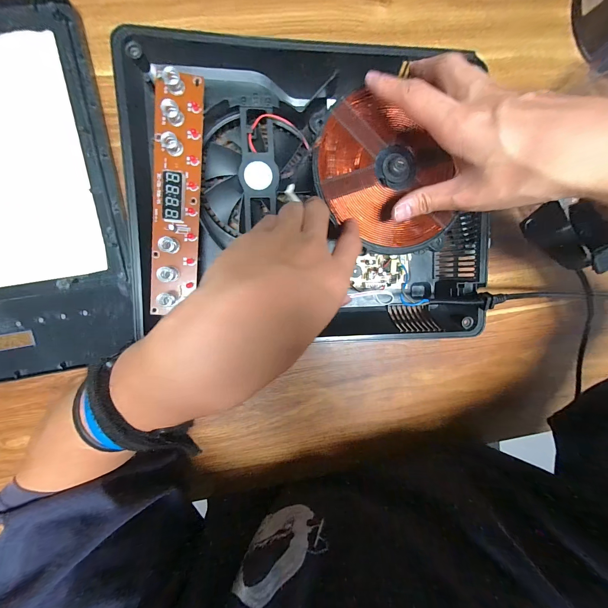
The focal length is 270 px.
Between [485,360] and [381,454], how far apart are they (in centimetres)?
18.1

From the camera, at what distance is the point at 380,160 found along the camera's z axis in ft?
0.849

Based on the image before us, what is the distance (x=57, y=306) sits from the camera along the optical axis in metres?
0.286

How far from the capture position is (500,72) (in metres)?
0.323

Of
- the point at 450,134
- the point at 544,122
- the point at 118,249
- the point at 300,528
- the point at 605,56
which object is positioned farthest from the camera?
the point at 605,56

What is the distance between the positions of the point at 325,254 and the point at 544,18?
43.1 centimetres

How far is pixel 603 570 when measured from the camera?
16.9cm

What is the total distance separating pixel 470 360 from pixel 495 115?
0.894ft

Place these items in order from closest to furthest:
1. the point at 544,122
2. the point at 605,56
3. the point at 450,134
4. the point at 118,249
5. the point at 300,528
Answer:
the point at 544,122 → the point at 450,134 → the point at 300,528 → the point at 118,249 → the point at 605,56

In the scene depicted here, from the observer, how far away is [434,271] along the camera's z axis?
0.315 meters

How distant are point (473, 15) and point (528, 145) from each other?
271mm

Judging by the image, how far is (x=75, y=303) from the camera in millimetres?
286

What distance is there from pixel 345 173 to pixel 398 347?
0.205m

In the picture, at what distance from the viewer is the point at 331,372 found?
33.0 cm

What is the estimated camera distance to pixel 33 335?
28.8cm

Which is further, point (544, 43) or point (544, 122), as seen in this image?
point (544, 43)

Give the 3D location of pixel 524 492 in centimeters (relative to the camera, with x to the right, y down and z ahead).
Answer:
(19.1, 16.3, 23.5)

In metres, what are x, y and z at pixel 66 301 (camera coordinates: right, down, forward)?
(-0.249, -0.002, 0.285)

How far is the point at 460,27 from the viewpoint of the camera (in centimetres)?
30.9

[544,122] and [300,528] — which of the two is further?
[300,528]

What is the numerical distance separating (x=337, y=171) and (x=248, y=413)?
0.913 feet

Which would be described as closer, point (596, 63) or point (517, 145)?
point (517, 145)

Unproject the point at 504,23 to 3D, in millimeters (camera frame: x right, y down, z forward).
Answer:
(232, -326, 315)
